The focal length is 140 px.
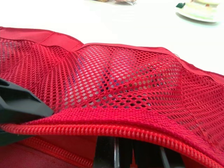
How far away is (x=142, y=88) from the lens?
10.1cm

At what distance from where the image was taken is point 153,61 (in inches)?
5.07

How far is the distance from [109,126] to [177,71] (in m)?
0.10

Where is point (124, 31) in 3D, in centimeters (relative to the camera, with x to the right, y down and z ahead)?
(2.1, -9.4, 24.4)

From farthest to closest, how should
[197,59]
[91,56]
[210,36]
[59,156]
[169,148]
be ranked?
[210,36]
[197,59]
[91,56]
[59,156]
[169,148]

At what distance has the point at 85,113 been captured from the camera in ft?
0.24

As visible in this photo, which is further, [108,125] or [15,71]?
[15,71]

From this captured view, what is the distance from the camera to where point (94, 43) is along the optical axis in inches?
5.99

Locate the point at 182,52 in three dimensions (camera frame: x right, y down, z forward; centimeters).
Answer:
(10.9, -4.9, 21.1)

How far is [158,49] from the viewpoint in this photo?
15.9 cm

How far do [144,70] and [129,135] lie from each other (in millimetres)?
69

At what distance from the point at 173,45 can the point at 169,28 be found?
0.254 ft

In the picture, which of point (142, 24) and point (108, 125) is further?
point (142, 24)

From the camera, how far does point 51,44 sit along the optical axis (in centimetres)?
16.6

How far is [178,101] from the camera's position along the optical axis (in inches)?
4.31

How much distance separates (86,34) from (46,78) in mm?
126

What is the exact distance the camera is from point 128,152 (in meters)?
0.07
